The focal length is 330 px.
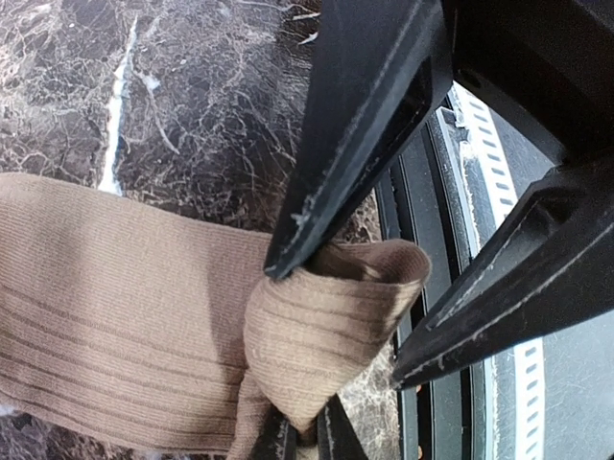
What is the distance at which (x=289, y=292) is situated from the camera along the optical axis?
0.263 feet

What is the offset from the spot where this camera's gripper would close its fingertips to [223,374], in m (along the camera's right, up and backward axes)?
(-0.026, 0.009, -0.002)

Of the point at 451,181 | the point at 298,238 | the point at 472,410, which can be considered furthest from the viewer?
the point at 451,181

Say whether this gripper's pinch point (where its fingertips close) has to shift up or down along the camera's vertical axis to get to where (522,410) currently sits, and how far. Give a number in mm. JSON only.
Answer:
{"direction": "down", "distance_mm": 53}

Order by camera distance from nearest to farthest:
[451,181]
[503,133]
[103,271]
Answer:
[103,271], [451,181], [503,133]

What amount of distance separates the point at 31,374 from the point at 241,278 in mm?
79

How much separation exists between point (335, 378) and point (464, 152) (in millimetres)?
161

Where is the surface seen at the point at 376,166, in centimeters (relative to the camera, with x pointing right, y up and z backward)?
(2.0, 1.7, -8.2)

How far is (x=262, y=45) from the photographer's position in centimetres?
14.8

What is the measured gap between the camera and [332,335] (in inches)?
3.09

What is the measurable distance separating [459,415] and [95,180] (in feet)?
0.61

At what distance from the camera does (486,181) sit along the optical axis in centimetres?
18.3

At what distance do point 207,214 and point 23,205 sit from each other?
2.66 inches

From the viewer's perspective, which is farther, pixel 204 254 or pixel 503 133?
pixel 503 133

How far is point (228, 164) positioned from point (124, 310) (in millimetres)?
66

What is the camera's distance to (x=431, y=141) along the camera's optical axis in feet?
0.58

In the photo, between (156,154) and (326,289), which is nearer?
(326,289)

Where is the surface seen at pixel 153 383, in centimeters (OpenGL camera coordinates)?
(-4.4, -4.6, -8.6)

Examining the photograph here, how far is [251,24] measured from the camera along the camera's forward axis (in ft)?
0.50

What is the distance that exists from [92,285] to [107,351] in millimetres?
21

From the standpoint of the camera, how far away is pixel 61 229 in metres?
0.09

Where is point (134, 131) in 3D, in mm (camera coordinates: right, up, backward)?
(-62, 38, -111)

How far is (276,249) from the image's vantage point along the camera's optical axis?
74mm

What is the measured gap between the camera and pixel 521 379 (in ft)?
0.49

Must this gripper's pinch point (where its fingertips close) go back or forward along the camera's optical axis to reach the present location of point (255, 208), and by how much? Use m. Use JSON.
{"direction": "forward", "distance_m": 0.029}

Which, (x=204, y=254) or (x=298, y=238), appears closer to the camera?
(x=298, y=238)

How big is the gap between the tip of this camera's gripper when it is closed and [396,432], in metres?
0.05
